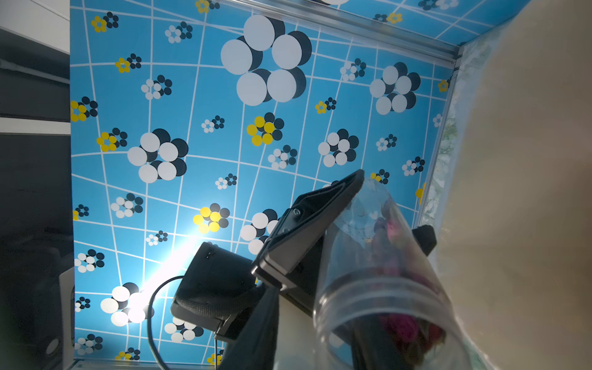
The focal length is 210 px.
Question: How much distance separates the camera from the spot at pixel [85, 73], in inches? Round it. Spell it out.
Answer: Twenty inches.

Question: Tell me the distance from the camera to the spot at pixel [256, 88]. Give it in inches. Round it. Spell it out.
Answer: Twenty-two inches.

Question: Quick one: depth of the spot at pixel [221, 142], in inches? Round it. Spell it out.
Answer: Twenty-two inches.

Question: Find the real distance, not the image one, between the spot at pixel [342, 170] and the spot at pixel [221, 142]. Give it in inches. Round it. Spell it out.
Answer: Fourteen inches.

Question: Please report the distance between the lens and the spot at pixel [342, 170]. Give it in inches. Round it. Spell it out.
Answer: Twenty-four inches.

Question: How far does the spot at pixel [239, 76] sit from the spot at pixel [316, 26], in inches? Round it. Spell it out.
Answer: Nine inches.

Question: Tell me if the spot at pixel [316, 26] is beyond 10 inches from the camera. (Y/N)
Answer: Y.

